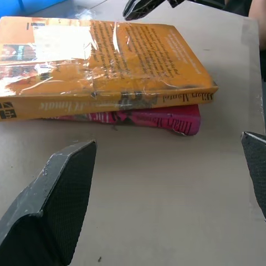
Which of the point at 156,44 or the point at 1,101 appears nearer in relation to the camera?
the point at 1,101

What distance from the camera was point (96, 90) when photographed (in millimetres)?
199

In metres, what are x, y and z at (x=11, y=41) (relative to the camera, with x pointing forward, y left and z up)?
(0.244, 0.131, 0.099)

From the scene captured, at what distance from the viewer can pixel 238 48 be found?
42.0 cm

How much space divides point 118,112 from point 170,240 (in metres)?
0.13

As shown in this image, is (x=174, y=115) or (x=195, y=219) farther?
(x=174, y=115)

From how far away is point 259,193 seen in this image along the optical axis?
81 mm

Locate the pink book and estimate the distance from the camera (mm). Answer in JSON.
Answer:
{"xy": [154, 118], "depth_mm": 227}

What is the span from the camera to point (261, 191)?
0.258 ft

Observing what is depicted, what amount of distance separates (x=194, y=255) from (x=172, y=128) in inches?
4.85

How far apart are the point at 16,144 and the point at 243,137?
0.631ft

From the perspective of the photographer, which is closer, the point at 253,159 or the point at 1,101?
the point at 253,159

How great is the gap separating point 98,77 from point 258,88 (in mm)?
251

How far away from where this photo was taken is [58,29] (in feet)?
0.89

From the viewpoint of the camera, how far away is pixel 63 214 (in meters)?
0.07

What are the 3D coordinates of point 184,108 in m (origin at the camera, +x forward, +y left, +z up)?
(0.231, -0.055, 0.026)

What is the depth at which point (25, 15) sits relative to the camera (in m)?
0.41

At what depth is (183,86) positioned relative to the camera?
0.22 metres
